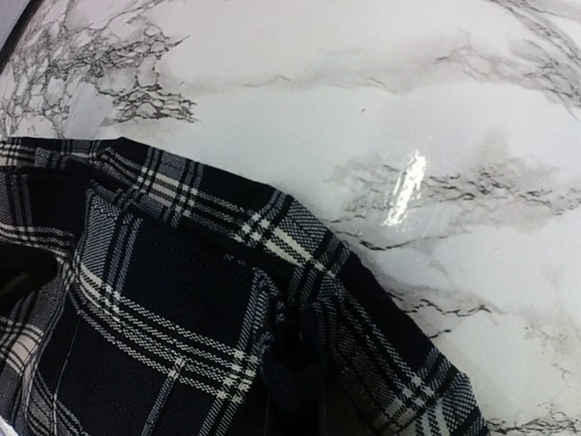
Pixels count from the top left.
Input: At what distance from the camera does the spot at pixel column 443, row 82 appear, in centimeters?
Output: 10.9 cm
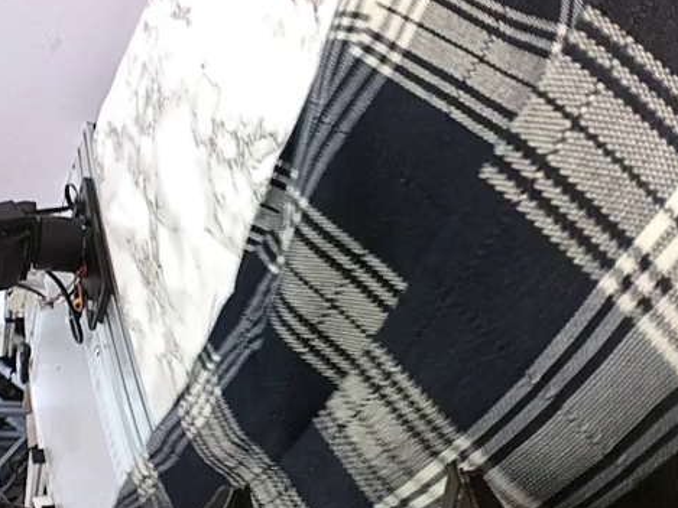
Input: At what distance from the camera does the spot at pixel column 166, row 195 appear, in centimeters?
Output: 36.2 cm
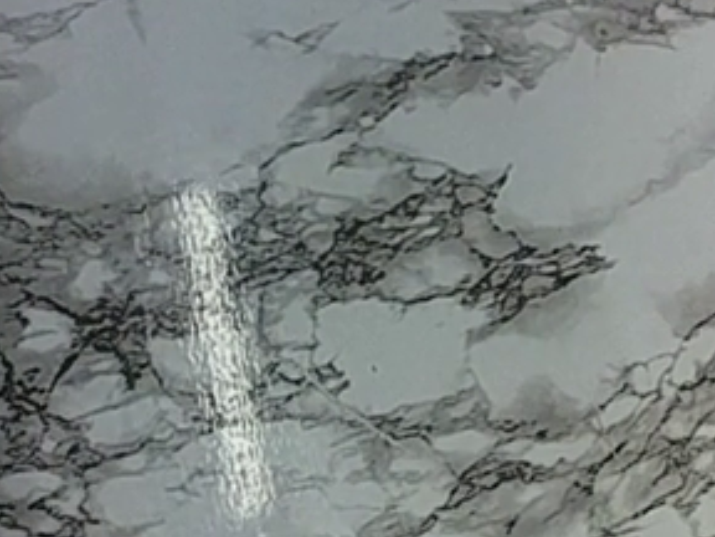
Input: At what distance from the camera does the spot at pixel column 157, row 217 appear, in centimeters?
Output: 28.8 cm
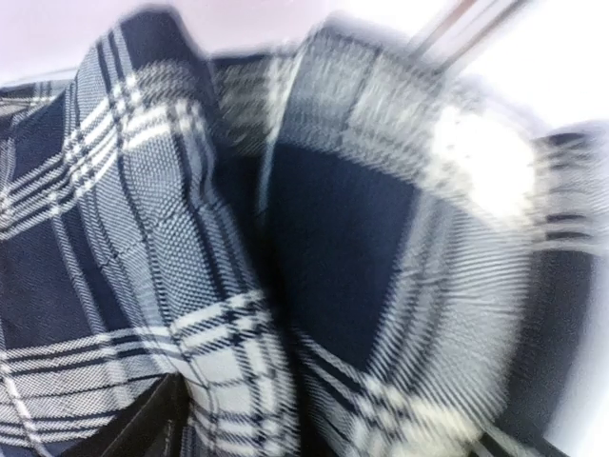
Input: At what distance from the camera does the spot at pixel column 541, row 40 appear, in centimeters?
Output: 13.0 cm
